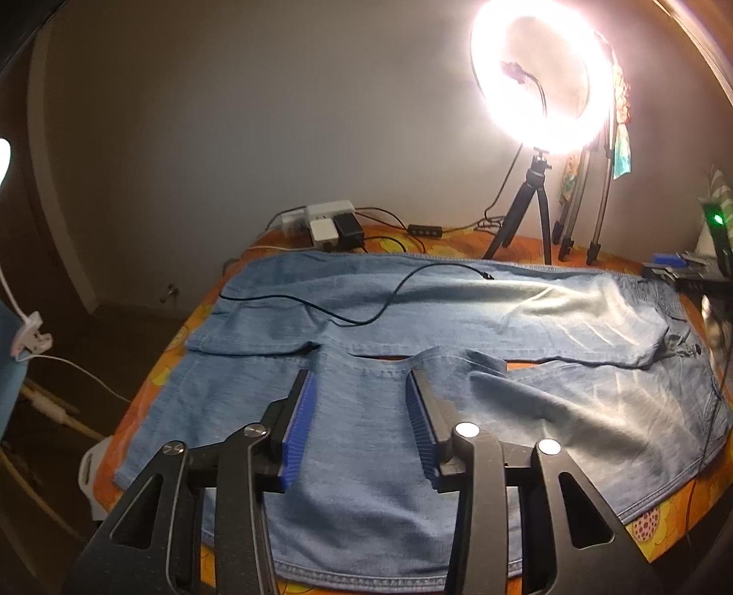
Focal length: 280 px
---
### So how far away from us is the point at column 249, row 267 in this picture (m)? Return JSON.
{"answer_m": 0.423}

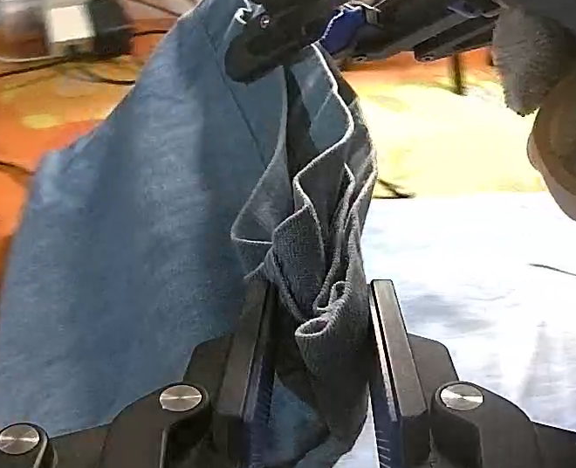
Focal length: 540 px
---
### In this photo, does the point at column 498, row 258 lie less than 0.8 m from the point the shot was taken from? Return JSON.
{"answer": true}

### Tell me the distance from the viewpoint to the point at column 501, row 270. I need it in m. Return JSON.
{"answer_m": 0.309}

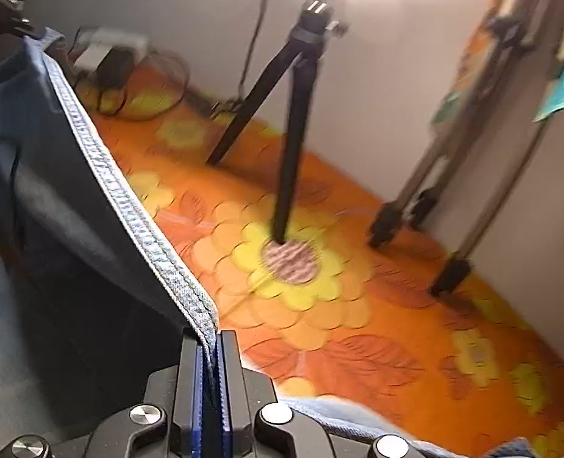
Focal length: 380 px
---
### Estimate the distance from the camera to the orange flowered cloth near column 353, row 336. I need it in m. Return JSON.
{"answer_m": 0.306}

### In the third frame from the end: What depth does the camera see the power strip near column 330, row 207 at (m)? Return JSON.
{"answer_m": 0.486}

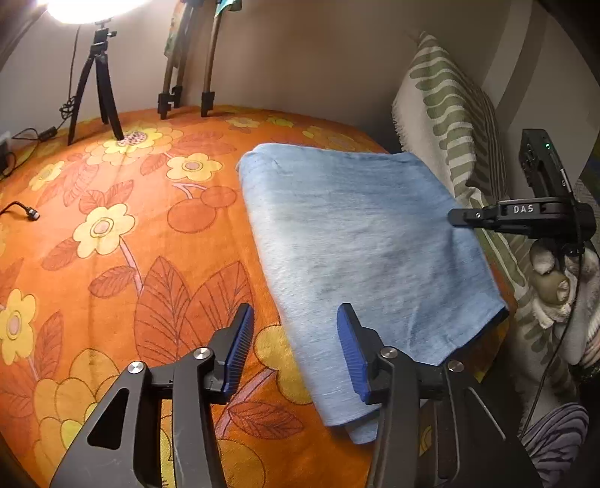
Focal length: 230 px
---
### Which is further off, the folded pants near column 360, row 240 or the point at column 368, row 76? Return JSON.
{"answer": "point at column 368, row 76"}

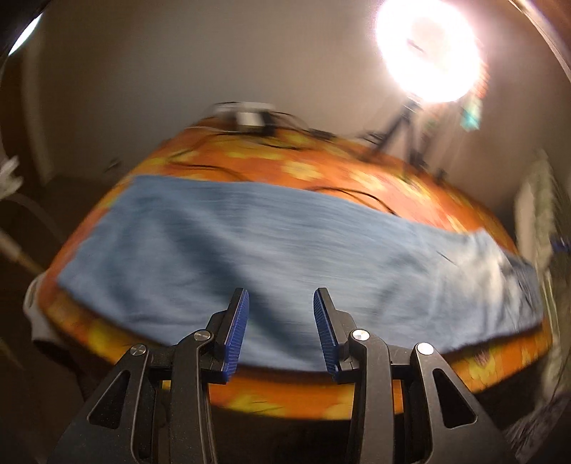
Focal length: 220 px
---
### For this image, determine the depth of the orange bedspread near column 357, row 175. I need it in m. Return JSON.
{"answer_m": 0.398}

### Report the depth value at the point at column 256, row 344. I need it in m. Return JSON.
{"answer_m": 0.164}

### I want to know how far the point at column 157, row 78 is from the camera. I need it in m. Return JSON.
{"answer_m": 0.437}

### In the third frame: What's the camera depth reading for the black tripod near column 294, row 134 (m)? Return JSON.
{"answer_m": 0.311}

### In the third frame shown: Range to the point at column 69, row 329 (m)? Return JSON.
{"answer_m": 0.205}

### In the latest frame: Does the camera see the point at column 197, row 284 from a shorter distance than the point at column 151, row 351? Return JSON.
{"answer": false}

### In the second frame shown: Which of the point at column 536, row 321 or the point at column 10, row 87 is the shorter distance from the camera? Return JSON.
{"answer": "point at column 536, row 321"}

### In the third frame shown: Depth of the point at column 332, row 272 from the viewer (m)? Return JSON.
{"answer_m": 0.352}

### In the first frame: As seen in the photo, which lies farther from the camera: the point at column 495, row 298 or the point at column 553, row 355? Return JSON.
{"answer": "point at column 495, row 298"}

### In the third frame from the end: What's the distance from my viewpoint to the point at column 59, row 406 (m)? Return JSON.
{"answer_m": 0.172}

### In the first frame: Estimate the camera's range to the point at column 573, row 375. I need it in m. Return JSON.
{"answer_m": 0.235}

